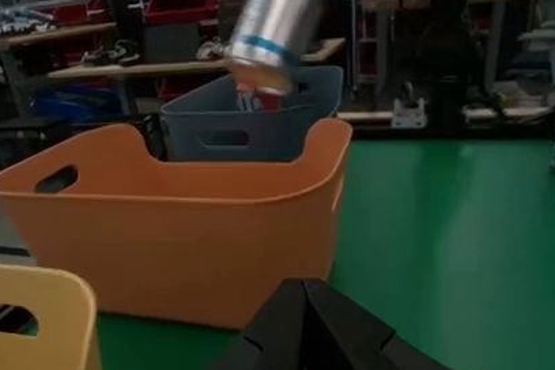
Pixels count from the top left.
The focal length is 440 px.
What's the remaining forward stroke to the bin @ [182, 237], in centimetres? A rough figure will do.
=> 19
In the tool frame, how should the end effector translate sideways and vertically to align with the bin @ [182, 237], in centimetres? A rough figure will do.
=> 6 left and 6 down
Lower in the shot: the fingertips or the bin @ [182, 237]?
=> the fingertips
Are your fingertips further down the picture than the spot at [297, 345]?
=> no
